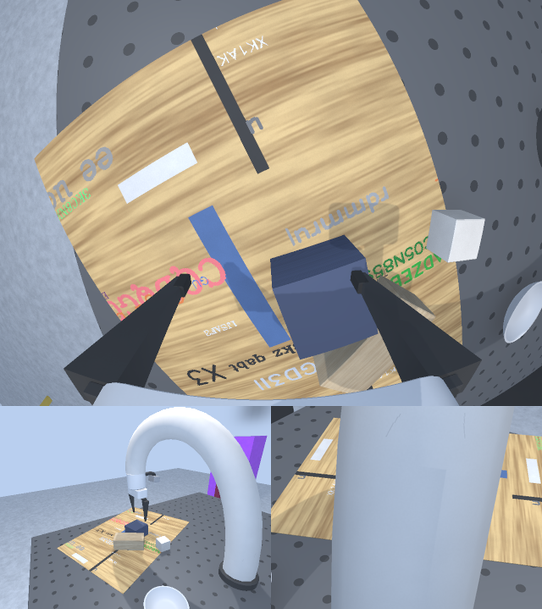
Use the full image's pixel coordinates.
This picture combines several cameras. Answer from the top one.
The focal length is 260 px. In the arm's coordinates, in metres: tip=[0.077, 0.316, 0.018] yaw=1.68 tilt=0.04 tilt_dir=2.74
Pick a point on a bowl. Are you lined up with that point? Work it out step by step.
Bowl: at (523, 311)
Going straight down, the gripper lands at: (268, 244)
Error right in the image ≈ 0.361 m
Error up in the image ≈ -0.136 m
Image right, in the arm's axes = (cos(yaw), sin(yaw)) = (cos(1.68), sin(1.68)) = (-0.109, 0.994)
Image up, in the arm's axes = (-sin(yaw), cos(yaw)) = (-0.994, -0.109)
Move = error right × image right + error up × image up = 0.361 × (-0.109, 0.994) + (-0.136) × (-0.994, -0.109) = (0.096, 0.374) m
Goal = tip + move = (0.077, 0.316) + (0.096, 0.374) = (0.173, 0.690) m
Distance to move = √(0.096² + 0.374²) = 0.386 m
Lined up (within 0.02 m)? 0.386 ≥ 0.02, so no
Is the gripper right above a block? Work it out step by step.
Block: at (322, 296)
Going straight down, the gripper lands at: (268, 244)
Error right in the image ≈ 0.033 m
Error up in the image ≈ -0.020 m
Image right, in the arm's axes = (cos(yaw), sin(yaw)) = (cos(1.68), sin(1.68)) = (-0.109, 0.994)
Image up, in the arm's axes = (-sin(yaw), cos(yaw)) = (-0.994, -0.109)
Move = error right × image right + error up × image up = 0.033 × (-0.109, 0.994) + (-0.020) × (-0.994, -0.109) = (0.016, 0.035) m
Goal = tip + move = (0.077, 0.316) + (0.016, 0.035) = (0.093, 0.351) m
Distance to move = √(0.016² + 0.035²) = 0.038 m
Lined up (within 0.02 m)? 0.038 ≥ 0.02, so no
